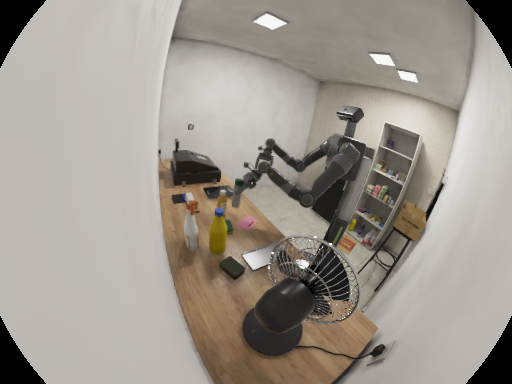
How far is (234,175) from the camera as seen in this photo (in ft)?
10.513

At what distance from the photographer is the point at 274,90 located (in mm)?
2750

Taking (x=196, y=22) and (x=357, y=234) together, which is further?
(x=357, y=234)

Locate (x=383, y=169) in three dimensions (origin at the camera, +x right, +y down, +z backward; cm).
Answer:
(198.1, -35.0, -213.4)

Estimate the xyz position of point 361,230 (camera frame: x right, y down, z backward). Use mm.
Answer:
(1753, 640, -2426)

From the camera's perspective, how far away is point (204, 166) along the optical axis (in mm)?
1292

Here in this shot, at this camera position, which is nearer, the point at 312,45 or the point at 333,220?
the point at 333,220

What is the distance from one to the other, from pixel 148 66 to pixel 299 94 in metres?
3.586

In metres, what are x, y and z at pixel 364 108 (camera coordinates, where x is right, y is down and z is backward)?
(1.971, -1.517, -2.419)

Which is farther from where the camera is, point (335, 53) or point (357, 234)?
point (357, 234)

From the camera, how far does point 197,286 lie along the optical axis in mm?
559

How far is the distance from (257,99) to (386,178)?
8.523 feet

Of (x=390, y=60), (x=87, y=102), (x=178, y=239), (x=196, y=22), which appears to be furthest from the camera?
(x=196, y=22)

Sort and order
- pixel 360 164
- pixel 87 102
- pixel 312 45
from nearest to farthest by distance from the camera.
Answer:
1. pixel 87 102
2. pixel 360 164
3. pixel 312 45

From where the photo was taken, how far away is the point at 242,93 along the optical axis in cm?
251.0

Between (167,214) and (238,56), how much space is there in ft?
8.595

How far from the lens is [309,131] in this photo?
3.648 meters

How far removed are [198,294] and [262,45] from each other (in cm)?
284.7

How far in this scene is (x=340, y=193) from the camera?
2521mm

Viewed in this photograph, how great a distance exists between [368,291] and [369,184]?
5.429ft

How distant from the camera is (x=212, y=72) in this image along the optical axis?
82.70 inches

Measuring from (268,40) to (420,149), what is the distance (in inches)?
106.85

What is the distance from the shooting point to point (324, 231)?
258.0cm
